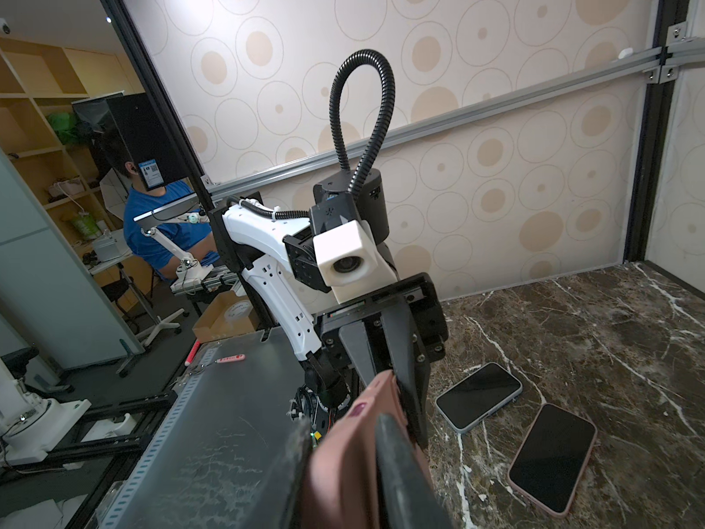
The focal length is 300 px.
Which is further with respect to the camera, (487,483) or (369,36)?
(369,36)

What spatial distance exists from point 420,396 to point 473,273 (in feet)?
2.351

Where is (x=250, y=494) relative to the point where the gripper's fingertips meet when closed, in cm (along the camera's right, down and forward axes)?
(-17.7, 32.9, 42.4)

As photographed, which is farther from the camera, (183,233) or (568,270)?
(183,233)

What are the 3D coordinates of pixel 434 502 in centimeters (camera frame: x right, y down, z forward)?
(1.7, 4.6, 6.2)

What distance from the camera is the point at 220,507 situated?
51.2 centimetres

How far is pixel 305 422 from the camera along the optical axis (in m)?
0.093

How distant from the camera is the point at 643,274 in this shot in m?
0.702

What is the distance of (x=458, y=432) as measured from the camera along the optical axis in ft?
1.689

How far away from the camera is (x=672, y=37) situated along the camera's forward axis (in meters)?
0.573

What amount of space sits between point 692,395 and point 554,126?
0.526 meters

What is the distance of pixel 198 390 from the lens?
77.7 centimetres

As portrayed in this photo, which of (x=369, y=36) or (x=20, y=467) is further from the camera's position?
(x=20, y=467)

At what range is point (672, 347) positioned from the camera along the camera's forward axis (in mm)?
543

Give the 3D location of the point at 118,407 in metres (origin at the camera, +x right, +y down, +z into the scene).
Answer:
(-0.624, 0.354, 0.772)

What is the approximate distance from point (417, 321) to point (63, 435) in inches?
39.22

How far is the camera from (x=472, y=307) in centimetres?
76.1

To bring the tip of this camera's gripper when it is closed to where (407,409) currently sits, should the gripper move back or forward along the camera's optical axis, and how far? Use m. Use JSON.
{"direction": "forward", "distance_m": 0.081}

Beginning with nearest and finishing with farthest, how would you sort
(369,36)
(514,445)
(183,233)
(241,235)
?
(241,235) → (514,445) → (369,36) → (183,233)

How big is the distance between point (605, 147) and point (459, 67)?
15.09 inches

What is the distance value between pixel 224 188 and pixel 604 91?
2.901 ft

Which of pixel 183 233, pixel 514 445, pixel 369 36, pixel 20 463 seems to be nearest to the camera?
pixel 514 445

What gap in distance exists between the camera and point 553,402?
519mm

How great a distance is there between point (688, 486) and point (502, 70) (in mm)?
702

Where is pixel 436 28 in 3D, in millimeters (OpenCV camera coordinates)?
(171, -450, 603)

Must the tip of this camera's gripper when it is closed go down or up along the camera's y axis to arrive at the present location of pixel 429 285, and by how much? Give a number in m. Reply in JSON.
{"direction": "up", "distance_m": 0.034}

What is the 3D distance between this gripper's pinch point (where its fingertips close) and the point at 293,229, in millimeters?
320
